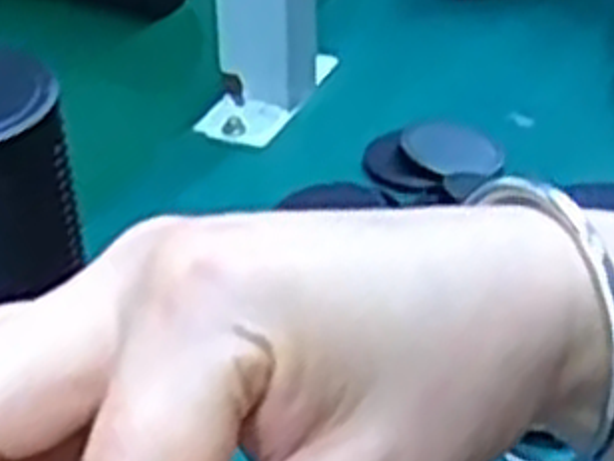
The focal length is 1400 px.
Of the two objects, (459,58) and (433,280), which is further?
(459,58)

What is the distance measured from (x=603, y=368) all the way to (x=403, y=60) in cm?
50.3

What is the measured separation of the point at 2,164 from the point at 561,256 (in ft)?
0.60

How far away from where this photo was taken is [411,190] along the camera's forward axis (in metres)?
0.64

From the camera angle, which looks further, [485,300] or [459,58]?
[459,58]

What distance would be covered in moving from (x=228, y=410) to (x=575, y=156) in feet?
1.60

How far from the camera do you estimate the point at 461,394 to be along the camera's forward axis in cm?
24.3

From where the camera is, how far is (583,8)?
0.83 metres

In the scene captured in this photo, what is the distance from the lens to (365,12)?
0.80m

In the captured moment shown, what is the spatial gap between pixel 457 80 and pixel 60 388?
0.53 m

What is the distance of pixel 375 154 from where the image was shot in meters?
0.67

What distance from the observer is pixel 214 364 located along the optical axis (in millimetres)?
220

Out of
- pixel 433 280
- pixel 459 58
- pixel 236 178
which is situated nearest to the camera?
pixel 433 280

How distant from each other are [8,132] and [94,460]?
183mm

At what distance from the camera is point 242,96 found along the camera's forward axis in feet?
2.35

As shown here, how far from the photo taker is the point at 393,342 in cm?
23.6

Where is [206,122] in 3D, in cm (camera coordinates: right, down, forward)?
(-5.0, -5.3, 70.6)

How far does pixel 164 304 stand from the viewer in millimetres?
224

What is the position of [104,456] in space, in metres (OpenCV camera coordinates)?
(-0.032, 0.036, 0.221)

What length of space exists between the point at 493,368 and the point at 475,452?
15 millimetres

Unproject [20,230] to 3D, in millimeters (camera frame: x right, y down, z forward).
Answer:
(-81, 0, 401)

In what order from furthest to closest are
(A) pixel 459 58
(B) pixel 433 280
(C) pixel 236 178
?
(A) pixel 459 58, (C) pixel 236 178, (B) pixel 433 280

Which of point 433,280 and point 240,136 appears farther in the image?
point 240,136
